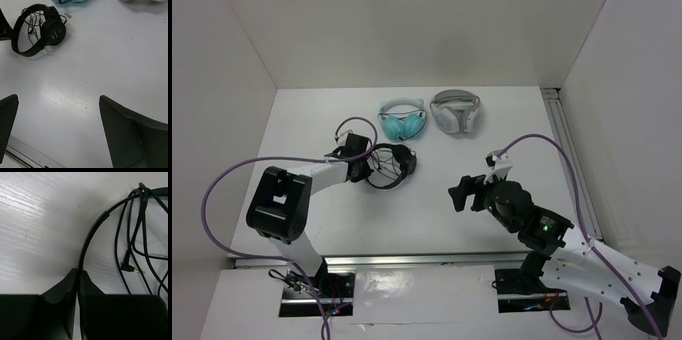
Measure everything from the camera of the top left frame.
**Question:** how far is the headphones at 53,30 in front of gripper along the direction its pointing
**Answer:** Estimated 25.2 cm.

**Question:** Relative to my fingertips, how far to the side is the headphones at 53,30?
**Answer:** About 2.2 cm to the left, I think.

